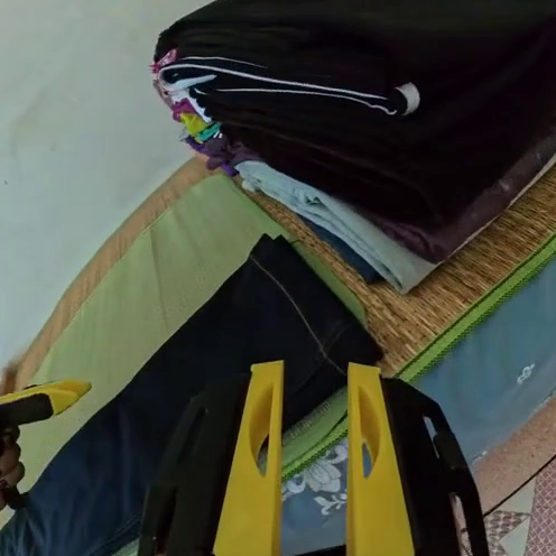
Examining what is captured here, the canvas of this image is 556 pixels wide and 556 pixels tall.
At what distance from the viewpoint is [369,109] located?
285mm

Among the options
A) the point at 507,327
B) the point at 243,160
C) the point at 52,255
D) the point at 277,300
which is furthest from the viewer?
the point at 52,255

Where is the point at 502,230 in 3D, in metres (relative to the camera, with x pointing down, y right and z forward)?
(-0.082, 0.287, 0.355)

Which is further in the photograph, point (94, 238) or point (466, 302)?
point (94, 238)

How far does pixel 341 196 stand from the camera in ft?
1.31

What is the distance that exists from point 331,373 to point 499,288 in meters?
0.22

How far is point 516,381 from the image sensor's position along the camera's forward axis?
31.0 cm

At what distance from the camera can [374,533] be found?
0.161ft

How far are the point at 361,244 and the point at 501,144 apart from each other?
20.6cm

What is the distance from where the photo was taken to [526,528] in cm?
55.1

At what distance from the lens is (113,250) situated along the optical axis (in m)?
1.27

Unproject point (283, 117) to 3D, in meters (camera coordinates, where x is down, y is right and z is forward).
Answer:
(-0.205, 0.002, 0.387)

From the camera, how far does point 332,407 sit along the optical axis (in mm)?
309

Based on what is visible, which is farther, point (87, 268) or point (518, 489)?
point (87, 268)

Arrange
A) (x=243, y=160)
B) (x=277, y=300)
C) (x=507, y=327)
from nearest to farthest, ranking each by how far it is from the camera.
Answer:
(x=507, y=327), (x=277, y=300), (x=243, y=160)

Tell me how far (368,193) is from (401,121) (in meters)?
0.10

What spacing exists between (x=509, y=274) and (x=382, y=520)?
0.36 meters

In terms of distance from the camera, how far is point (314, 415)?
31.3cm

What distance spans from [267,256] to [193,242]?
401mm

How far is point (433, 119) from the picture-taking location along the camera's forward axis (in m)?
0.26

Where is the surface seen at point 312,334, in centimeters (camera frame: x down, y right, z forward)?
(6.6, 4.0, 37.1)

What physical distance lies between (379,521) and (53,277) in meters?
1.58

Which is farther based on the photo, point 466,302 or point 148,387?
point 148,387
